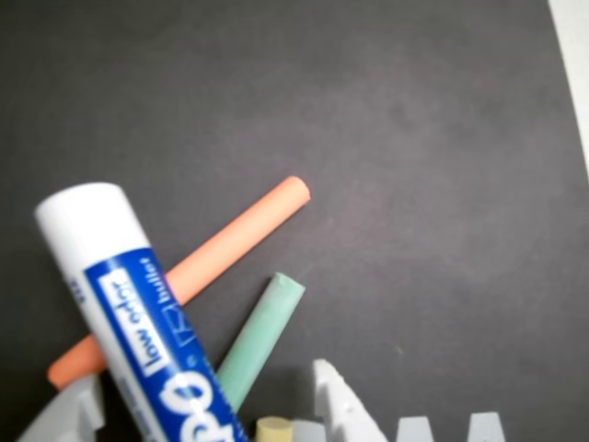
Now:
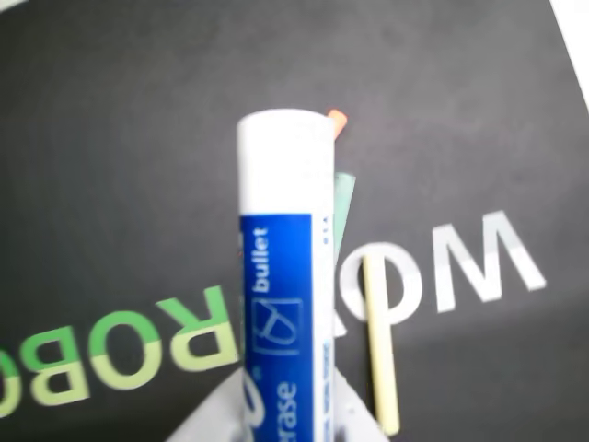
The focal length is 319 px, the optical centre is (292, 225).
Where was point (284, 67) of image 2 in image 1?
[247, 99]
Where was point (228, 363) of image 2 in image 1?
out of view
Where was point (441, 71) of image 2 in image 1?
[445, 180]
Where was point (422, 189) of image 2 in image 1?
[391, 333]
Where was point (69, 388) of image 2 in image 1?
out of view
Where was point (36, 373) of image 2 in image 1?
out of view
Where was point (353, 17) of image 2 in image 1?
[356, 76]
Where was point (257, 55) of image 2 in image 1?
[213, 69]
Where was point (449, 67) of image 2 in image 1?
[456, 180]
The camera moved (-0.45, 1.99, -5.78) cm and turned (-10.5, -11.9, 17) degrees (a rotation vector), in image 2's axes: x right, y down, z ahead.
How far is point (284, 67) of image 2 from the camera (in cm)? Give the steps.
Same point in image 1: (247, 99)
Lens distortion: small
With the camera's turn undone = (247, 99) rotated by (10.5, 11.9, -17) degrees = (265, 40)
Disparity in y = 40 − 67 = -27 px
Pixels from centre = 40 − 225 = -185 px
Depth = (focal length × move down − pixels from centre × move ahead) ÷ disparity = (319 × 1.99 − (-185) × (-5.78)) ÷ (-27) = (634.81 − 1069.3) ÷ (-27) = -434.49 ÷ (-27) = 16.1 cm
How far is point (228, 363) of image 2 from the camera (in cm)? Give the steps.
Same point in image 1: out of view, so can't triangulate
Depth ≈ 16.1 cm
